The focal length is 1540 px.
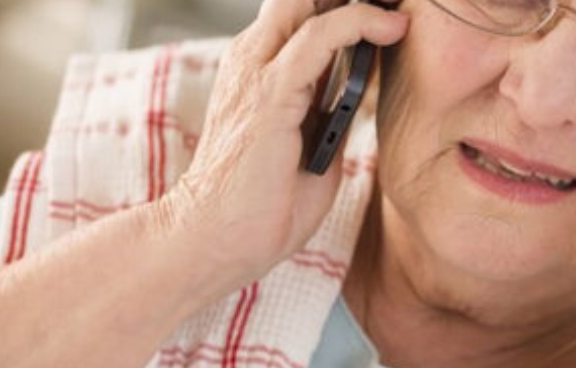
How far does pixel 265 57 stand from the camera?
1145mm

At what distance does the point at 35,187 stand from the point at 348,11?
0.95ft

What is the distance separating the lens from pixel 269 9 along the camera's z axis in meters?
1.15

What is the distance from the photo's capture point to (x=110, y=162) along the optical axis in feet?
3.99

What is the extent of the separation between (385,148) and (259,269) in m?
0.13

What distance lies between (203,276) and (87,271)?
0.08 m

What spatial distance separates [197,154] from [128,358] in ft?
0.53

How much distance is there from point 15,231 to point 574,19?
1.50ft

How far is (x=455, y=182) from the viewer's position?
1094mm

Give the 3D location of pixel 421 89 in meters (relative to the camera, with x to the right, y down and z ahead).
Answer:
(0.10, -0.07, 1.11)

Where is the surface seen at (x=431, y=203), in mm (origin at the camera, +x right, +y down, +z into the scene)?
(104, 14, 1113)

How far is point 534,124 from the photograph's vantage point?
1.05m

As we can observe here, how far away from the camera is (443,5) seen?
43.4 inches

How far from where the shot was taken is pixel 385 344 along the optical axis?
1.20m

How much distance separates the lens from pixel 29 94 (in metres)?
2.22

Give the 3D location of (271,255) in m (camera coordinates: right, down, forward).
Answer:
(-0.01, 0.05, 1.13)

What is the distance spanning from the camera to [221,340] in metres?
1.16

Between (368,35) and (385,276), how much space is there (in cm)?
22
